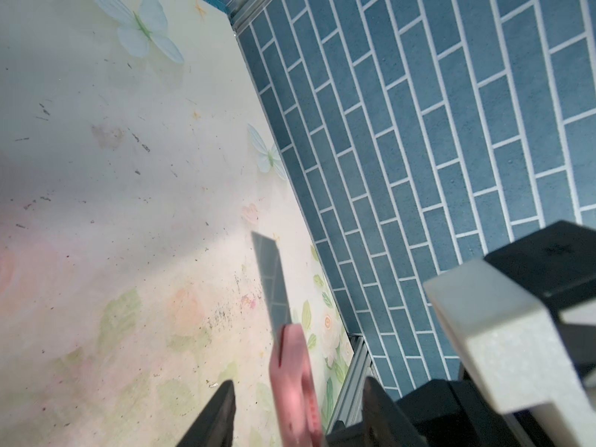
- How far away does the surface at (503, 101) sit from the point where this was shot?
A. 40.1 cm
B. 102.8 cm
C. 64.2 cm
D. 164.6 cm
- A.
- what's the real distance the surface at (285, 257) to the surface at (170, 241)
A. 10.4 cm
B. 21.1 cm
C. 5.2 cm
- B.
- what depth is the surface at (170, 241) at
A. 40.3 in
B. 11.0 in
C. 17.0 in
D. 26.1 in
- B.
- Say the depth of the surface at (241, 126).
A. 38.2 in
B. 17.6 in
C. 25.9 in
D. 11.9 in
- B.
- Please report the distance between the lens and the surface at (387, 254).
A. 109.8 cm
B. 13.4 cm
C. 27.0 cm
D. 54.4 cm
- D.
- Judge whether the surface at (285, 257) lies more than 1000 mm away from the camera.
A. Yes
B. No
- B.
